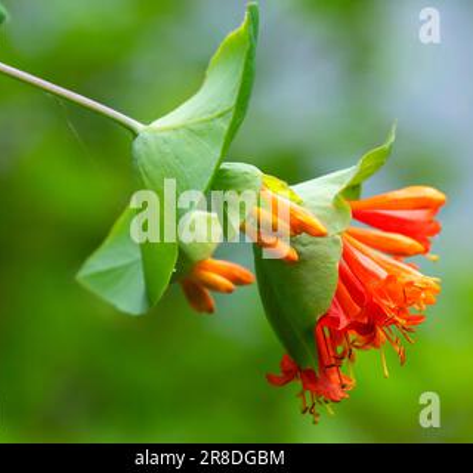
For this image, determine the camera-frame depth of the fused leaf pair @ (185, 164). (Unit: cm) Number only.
34.8

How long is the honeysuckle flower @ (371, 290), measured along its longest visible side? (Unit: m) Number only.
0.059

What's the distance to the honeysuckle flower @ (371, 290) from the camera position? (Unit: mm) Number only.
361

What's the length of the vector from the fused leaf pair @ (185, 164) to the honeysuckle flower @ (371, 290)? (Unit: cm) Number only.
5.3

